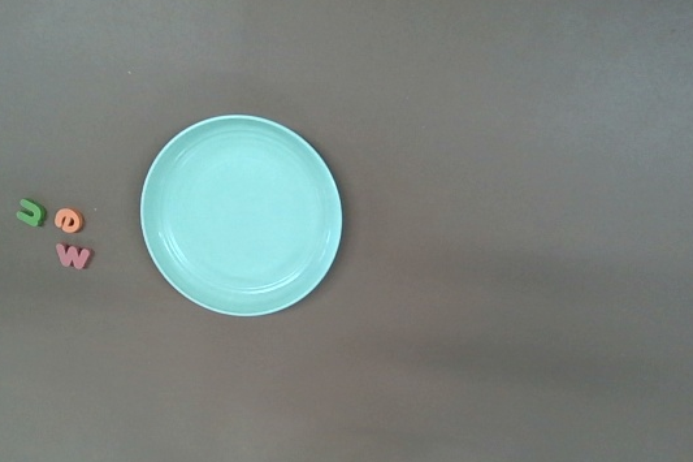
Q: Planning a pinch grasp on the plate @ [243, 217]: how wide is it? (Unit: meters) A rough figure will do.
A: About 0.20 m.
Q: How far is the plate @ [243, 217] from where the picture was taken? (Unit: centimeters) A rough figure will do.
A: About 51 cm.
